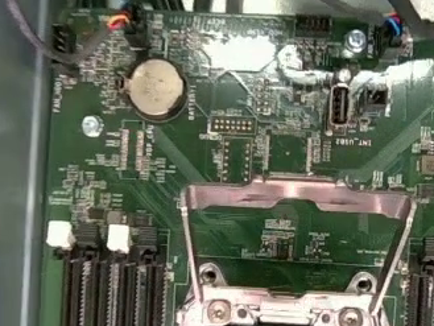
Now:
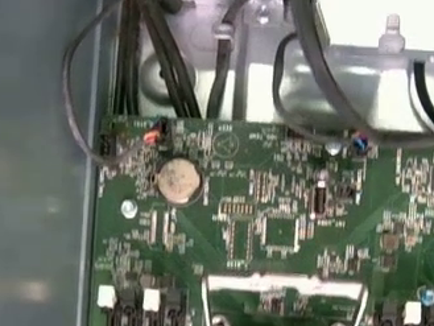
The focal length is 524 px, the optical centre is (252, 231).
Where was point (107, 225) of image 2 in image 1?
[64, 147]
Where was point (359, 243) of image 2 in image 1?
[390, 167]
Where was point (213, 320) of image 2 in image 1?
[200, 268]
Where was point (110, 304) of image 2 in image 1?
[65, 244]
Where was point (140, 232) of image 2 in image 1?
[107, 157]
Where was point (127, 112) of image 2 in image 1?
[91, 7]
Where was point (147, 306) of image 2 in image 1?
[113, 246]
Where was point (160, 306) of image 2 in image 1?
[131, 248]
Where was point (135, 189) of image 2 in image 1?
[100, 101]
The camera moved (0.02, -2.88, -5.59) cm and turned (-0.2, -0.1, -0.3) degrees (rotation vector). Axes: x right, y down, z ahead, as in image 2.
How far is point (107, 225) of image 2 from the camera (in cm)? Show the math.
Same point in image 1: (64, 147)
Lens distortion: small
Corrected for the turn = (64, 147) rotated by (0.2, 0.1, 0.3) degrees = (65, 144)
Shift in y = 144 - 225 = -81 px
Pixels from centre = 144 - 231 = -87 px
Depth = (focal length * move down - pixels from centre * move ahead) / shift = (524 * (-2.88) - (-87) * (-5.59)) / (-81) = (-1509.12 - 486.33) / (-81) = -1995.45 / (-81) = 24.6 cm
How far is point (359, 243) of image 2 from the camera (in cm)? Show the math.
Same point in image 1: (390, 167)
Lens distortion: small
Corrected for the turn = (390, 167) rotated by (0.2, 0.1, 0.3) degrees = (391, 166)
Shift in y = 166 - 243 = -77 px
Pixels from centre = 166 - 231 = -65 px
Depth = (focal length * move down - pixels from centre * move ahead) / shift = (524 * (-2.88) - (-65) * (-5.59)) / (-77) = (-1509.12 - 363.35) / (-77) = -1872.47 / (-77) = 24.3 cm
